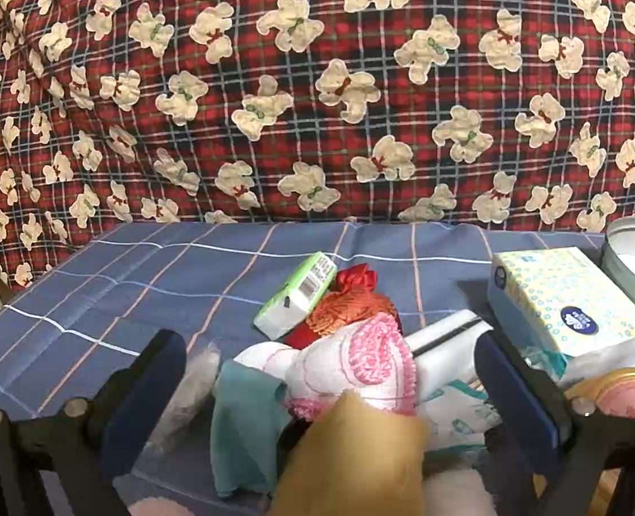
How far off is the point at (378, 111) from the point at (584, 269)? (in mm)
Looks like 276mm.
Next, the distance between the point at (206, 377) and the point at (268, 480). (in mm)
Just about 65mm.
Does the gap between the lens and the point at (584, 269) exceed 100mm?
Yep.
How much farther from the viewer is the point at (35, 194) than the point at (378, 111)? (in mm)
Around 147mm deeper.
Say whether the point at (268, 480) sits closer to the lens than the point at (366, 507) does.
Nope.
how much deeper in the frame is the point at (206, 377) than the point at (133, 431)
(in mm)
It's 103mm farther away.
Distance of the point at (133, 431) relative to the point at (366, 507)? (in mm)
Straight line: 73mm.
